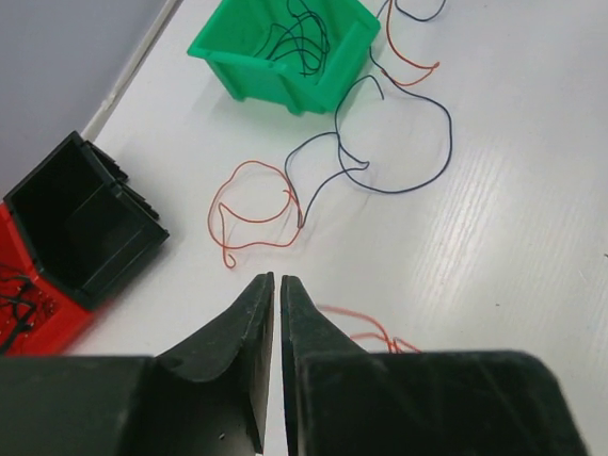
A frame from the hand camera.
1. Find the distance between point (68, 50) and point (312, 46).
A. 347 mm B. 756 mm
A
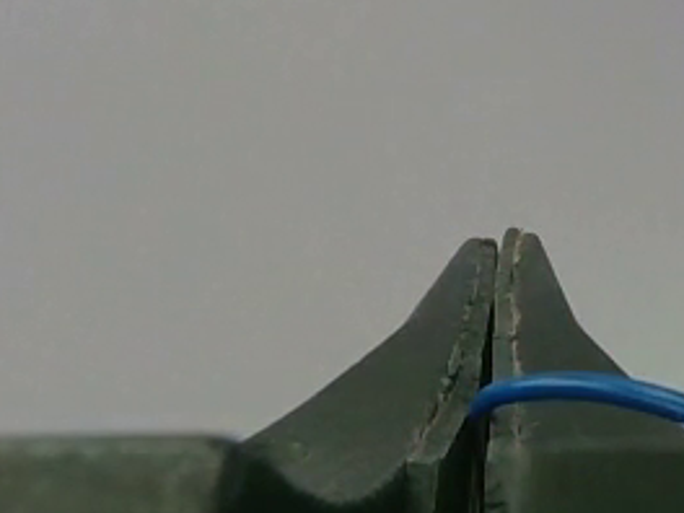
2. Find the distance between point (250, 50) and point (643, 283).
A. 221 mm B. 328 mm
B
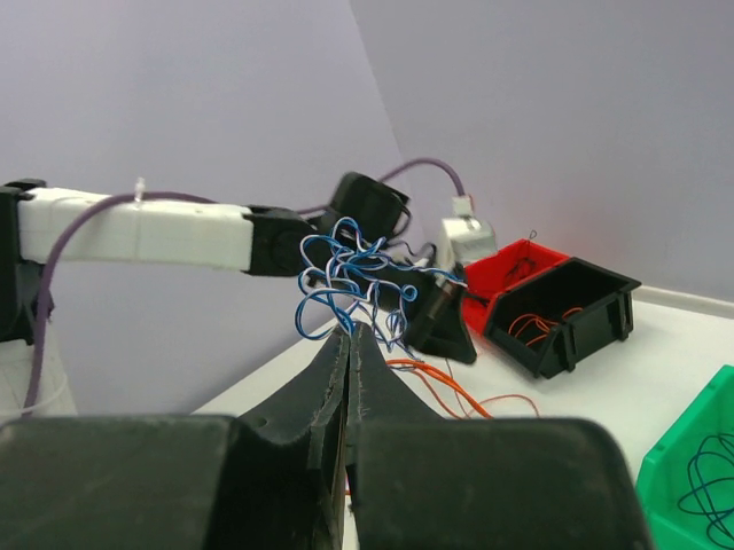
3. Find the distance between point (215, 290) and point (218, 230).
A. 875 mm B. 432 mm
B
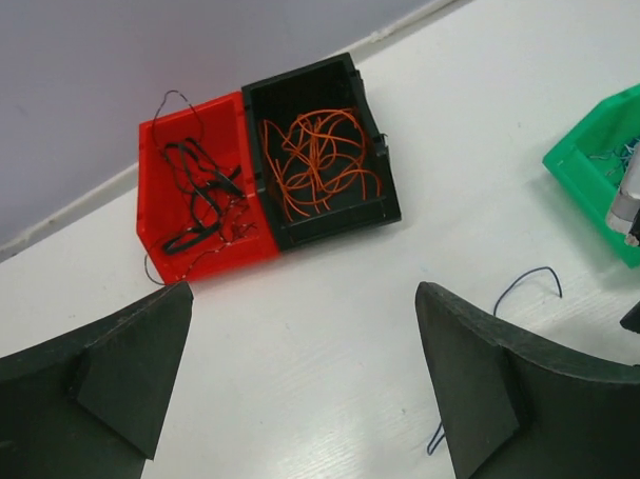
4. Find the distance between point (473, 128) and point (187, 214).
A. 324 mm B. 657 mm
A
